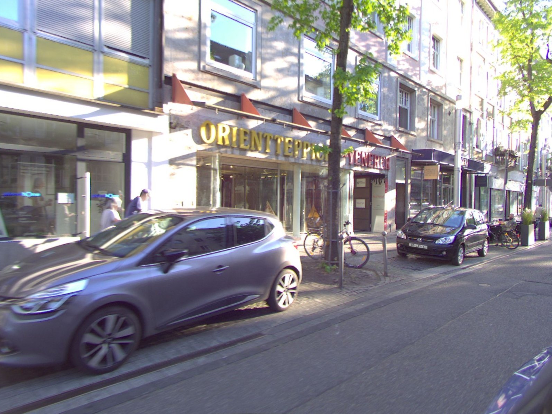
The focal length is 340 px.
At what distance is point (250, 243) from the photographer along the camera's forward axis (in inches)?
176

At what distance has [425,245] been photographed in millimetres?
9428

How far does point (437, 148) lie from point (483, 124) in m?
11.4

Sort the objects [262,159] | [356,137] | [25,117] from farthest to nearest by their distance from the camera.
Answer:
[356,137] → [262,159] → [25,117]

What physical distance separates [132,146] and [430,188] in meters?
18.6

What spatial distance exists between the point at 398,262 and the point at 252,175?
35.4 ft

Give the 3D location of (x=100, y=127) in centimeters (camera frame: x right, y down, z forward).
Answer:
(-406, -177, 761)

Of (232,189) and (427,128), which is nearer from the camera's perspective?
(232,189)

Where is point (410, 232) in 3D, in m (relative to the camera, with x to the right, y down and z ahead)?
(3.68, 0.69, 9.79)

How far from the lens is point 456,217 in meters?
11.8

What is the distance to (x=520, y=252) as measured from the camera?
12020 millimetres

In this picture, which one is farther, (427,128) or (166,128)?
(427,128)

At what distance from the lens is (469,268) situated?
8.70 m

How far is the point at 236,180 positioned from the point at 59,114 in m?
11.1

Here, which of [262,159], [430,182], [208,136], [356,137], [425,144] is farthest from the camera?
[430,182]

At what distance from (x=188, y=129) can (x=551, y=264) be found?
32.9ft

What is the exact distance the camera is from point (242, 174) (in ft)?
58.8

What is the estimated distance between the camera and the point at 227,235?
14.3 ft

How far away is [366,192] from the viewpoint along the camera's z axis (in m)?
17.4

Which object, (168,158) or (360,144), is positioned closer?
(168,158)

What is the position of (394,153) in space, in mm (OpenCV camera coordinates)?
(5684, -2530, 17079)

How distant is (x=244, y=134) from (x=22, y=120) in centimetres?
575

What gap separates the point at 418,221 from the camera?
10.2 m
